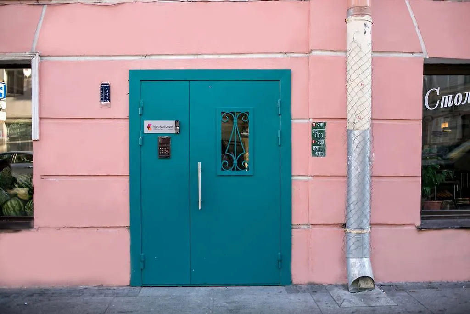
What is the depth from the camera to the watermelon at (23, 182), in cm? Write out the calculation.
Edges: (14, 176), (32, 176)
True span parallel to the image plane ≈ 23.2 cm
Span in pixels = 32 - 14 = 18 px
Focal length ≈ 350 px
Depth = focal length · true span / span in pixels = 350 · 23.2 / 18 = 451.1 cm
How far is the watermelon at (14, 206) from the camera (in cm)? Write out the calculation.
Edges: (2, 206), (24, 206)
True span parallel to the image plane ≈ 28.1 cm
Span in pixels = 24 - 2 = 22 px
Depth = focal length · true span / span in pixels = 350 · 28.1 / 22 = 447.0 cm
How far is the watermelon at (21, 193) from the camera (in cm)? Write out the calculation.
Edges: (13, 188), (31, 197)
True span parallel to the image plane ≈ 26.3 cm
Span in pixels = √((31 - 13)² + (197 - 188)²) = 20 px
Depth = focal length · true span / span in pixels = 350 · 26.3 / 20 = 460.2 cm
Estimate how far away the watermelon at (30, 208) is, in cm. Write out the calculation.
Edges: (29, 200), (30, 216)
True span parallel to the image plane ≈ 20.9 cm
Span in pixels = √((30 - 29)² + (216 - 200)²) = 16 px
Depth = focal length · true span / span in pixels = 350 · 20.9 / 16 = 457.2 cm
